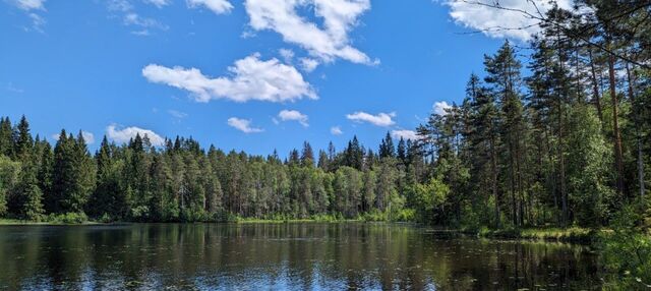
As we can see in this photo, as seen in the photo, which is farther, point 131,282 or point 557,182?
point 557,182

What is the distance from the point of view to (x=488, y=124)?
5066 cm

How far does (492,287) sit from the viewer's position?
66.7 ft

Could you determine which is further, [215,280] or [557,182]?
[557,182]

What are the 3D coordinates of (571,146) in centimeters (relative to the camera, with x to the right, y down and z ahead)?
(1998, 4, 4272)

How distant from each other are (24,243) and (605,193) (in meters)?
46.0

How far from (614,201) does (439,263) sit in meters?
16.4

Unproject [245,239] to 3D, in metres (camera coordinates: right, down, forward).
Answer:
(-8.03, 9.47, 52.84)

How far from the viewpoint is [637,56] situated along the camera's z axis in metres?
9.59

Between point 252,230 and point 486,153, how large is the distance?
3607 cm

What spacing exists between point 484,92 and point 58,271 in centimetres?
4179

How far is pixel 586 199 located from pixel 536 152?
16862 mm

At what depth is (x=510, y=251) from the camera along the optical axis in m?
33.0

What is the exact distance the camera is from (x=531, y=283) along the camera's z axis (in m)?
20.8

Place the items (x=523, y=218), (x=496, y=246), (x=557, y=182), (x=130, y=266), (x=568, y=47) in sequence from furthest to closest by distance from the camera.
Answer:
1. (x=523, y=218)
2. (x=557, y=182)
3. (x=496, y=246)
4. (x=130, y=266)
5. (x=568, y=47)

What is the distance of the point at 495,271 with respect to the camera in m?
24.7

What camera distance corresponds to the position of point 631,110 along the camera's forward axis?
3459 centimetres

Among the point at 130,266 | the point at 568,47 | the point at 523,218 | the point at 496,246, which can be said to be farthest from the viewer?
the point at 523,218

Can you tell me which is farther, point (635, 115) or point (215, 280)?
point (635, 115)

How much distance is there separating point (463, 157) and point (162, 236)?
139 ft

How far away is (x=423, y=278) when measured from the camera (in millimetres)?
23141

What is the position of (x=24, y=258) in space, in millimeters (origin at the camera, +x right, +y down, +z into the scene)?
(-18110, 6833, 31641)

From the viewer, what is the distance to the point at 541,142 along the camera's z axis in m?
54.2
